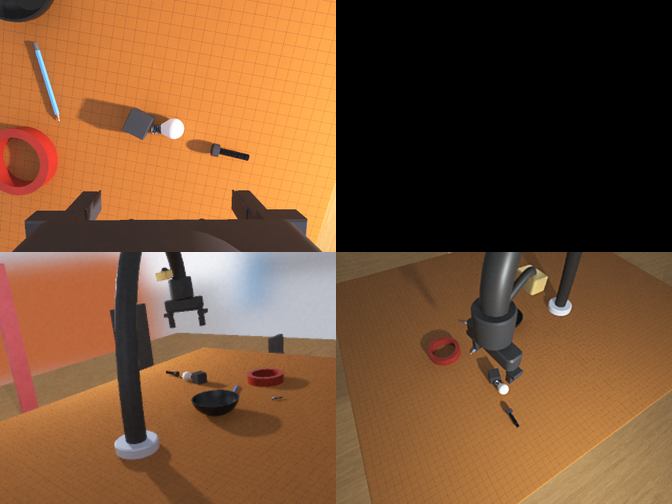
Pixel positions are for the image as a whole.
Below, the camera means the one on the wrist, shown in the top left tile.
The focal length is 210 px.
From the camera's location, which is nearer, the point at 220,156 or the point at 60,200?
the point at 220,156

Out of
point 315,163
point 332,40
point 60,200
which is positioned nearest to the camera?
point 332,40

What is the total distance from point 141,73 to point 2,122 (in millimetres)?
232

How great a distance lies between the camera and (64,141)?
327mm

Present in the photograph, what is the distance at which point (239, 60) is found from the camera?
29.9 centimetres

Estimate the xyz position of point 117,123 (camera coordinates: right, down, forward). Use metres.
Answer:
(-0.076, -0.003, 0.319)

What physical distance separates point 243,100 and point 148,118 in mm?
140

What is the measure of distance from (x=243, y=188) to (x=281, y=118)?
12.0 cm

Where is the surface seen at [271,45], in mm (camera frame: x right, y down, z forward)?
(145, -112, 294)

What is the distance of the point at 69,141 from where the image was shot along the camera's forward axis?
327mm

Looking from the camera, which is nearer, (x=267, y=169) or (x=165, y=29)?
(x=165, y=29)

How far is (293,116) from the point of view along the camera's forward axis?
30.6 cm

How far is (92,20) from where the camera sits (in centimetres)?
30.1

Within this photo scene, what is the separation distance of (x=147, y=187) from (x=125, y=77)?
17.3 centimetres

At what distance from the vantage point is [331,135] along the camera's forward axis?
307mm

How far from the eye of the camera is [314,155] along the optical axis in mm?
312

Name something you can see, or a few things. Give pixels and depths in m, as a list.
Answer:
- bolt (227, 152): 0.303 m
- pencil (46, 79): 0.309 m
- bulb (169, 129): 0.288 m
- cube (138, 123): 0.285 m

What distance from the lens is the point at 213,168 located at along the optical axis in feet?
1.056
